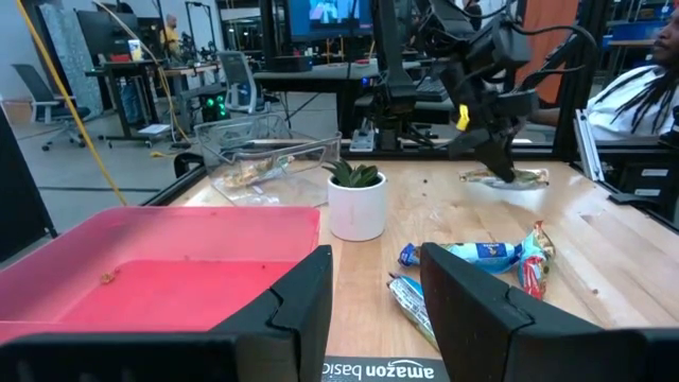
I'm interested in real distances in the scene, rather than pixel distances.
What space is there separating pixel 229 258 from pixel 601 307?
38.8cm

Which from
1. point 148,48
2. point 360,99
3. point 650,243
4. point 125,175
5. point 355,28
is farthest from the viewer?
point 148,48

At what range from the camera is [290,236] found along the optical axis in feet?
1.289

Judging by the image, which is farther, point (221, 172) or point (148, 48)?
point (148, 48)

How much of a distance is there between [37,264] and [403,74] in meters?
0.619

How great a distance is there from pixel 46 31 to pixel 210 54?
2.073 meters

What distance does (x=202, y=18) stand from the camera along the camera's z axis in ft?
15.119

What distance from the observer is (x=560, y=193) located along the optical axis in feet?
1.827

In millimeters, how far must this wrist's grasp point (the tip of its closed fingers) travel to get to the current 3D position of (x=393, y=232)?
357

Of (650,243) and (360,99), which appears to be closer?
(650,243)

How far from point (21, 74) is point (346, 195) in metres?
5.536

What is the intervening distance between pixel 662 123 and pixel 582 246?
539mm

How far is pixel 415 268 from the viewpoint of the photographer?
382 millimetres

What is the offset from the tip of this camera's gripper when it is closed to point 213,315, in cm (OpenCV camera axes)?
(-13.3, 9.6, 21.7)

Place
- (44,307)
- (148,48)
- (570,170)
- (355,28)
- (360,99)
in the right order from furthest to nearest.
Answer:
(148,48)
(355,28)
(360,99)
(570,170)
(44,307)

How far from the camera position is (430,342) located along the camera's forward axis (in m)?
0.287

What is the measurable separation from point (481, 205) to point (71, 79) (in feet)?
19.589

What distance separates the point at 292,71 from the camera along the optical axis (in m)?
1.254

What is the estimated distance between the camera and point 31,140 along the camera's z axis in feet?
14.240

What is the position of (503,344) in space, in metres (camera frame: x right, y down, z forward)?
(0.029, 0.027, 0.060)

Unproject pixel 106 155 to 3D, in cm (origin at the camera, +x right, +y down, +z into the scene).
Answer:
(-273.8, -45.7, 395.3)

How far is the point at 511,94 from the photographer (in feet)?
1.611

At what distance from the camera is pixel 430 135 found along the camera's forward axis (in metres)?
0.843

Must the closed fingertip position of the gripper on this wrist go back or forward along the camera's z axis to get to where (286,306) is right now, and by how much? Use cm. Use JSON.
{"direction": "back", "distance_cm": 4.3}

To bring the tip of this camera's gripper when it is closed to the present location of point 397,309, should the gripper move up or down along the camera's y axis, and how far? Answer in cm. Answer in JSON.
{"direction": "down", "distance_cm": 9.0}

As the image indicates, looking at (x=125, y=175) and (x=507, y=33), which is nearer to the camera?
(x=507, y=33)

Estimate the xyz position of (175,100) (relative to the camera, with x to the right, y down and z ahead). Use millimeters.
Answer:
(-2326, -1319, 4765)
